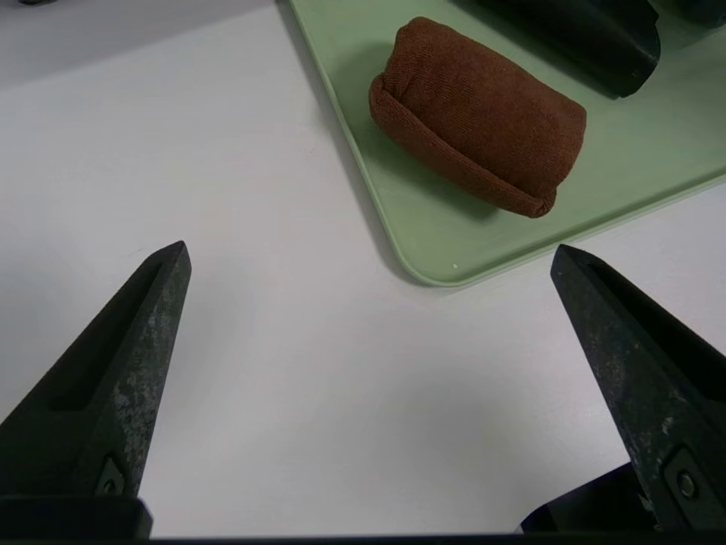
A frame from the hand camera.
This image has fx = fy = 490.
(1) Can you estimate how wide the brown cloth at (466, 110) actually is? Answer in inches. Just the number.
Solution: 3
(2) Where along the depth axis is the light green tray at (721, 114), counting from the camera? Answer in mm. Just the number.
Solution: 339
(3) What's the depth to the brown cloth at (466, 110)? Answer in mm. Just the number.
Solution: 260
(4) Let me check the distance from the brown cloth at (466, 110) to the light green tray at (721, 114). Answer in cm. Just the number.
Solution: 22
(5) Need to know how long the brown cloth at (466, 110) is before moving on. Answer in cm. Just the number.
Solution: 11
